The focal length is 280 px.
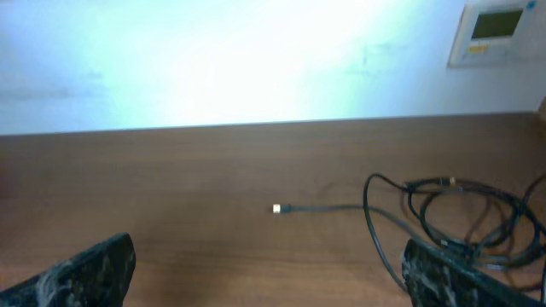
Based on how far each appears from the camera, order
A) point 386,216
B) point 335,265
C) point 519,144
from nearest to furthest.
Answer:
point 335,265 < point 386,216 < point 519,144

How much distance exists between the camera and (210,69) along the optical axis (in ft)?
2.248

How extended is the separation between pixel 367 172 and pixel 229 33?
16.99 inches

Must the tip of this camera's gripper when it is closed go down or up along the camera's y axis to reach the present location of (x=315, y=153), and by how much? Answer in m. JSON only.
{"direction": "up", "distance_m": 0.033}

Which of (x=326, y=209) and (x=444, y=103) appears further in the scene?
(x=444, y=103)

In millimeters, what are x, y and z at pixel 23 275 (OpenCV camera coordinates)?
(-425, 213, 473)

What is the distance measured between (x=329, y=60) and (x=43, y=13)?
67.1 centimetres

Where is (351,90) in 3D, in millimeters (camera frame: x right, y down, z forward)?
(200, -153, 687)

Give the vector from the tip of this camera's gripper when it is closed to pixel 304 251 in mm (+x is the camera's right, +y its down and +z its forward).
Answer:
(55, 128, 358)

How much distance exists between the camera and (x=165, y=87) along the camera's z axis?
72.6 centimetres

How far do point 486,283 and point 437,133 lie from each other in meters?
0.688

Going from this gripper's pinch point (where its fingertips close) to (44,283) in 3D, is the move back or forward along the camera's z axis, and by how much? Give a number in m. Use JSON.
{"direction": "back", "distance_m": 0.033}

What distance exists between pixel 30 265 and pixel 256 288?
1.351 ft

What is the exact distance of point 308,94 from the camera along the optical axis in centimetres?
70.4

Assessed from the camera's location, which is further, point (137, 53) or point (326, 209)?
point (137, 53)

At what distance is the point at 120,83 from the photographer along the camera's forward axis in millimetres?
729

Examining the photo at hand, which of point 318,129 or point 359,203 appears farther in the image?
point 318,129

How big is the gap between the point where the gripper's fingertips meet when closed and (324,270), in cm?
37.1

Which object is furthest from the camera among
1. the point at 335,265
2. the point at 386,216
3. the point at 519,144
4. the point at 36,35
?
the point at 36,35

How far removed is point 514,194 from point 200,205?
586mm

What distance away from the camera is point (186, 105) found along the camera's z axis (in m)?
0.755

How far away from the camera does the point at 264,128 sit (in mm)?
750

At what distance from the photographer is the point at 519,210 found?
466 mm

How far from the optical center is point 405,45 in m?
0.609

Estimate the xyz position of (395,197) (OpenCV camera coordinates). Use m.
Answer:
(0.235, 0.085, 0.519)

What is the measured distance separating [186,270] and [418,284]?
0.433 meters

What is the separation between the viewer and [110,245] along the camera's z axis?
0.082 meters
